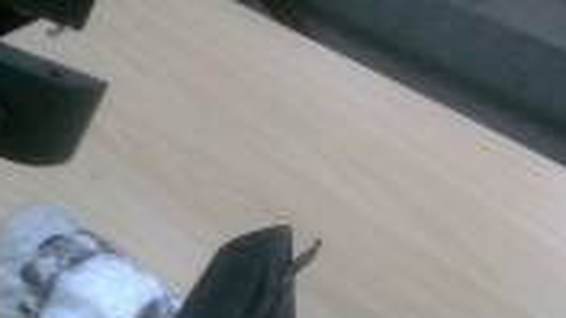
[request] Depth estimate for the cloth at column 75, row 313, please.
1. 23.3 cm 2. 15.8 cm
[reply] 2. 15.8 cm
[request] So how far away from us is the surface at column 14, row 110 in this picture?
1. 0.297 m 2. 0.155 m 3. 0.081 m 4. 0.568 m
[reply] 2. 0.155 m
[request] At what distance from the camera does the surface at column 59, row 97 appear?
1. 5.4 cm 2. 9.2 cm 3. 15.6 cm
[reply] 3. 15.6 cm
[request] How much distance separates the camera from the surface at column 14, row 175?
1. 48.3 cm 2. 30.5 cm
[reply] 1. 48.3 cm
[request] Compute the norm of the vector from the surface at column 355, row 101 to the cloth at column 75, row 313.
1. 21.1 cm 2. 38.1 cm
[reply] 2. 38.1 cm
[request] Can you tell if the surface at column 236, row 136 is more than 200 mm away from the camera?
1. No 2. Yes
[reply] 2. Yes
